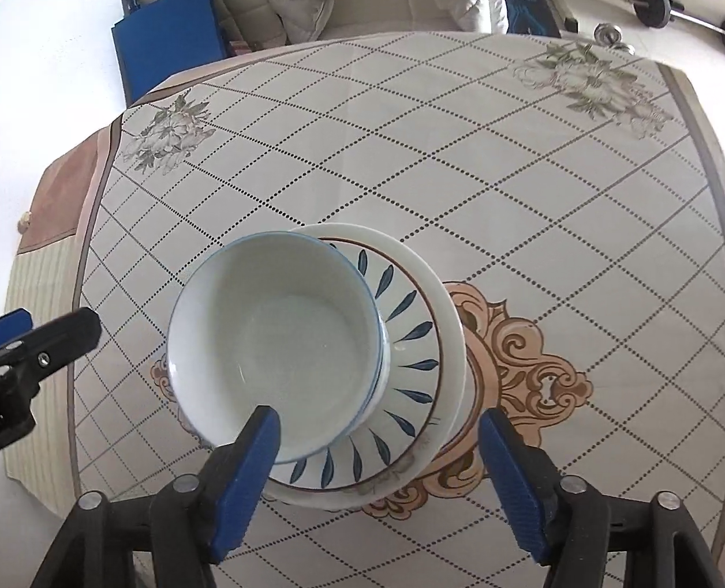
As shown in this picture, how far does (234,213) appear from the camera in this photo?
0.339 metres

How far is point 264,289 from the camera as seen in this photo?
18.3 centimetres

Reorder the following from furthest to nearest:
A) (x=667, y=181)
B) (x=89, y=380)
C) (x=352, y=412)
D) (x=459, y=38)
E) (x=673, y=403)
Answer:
(x=89, y=380) > (x=459, y=38) > (x=667, y=181) > (x=673, y=403) > (x=352, y=412)

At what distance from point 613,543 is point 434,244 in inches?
9.83

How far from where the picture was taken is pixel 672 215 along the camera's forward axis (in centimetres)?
23.4

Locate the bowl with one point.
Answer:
[272,336]

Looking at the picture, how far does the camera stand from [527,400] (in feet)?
0.786

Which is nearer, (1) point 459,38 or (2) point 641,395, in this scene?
(2) point 641,395

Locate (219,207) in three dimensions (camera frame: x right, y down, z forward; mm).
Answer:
(-151, -92, 346)

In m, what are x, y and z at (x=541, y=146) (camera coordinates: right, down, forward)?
(0.162, -0.140, 0.279)

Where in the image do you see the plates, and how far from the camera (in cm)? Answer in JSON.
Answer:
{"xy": [416, 354], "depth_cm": 23.7}

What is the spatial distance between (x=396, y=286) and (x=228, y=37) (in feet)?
3.410

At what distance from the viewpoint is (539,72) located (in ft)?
0.971

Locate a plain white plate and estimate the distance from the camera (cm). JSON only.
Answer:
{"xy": [446, 306], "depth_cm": 22.6}

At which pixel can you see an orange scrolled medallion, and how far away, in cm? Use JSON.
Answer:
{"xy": [526, 368], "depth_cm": 24.5}

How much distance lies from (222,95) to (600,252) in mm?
469

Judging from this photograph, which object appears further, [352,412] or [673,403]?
[673,403]

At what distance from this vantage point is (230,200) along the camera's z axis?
1.129 ft

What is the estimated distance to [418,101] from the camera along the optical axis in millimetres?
318

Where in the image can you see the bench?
(654,6)

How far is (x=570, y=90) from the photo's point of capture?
0.284 metres

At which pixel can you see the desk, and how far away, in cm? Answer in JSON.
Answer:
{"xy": [582, 171], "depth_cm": 26.5}

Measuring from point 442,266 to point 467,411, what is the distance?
0.115m
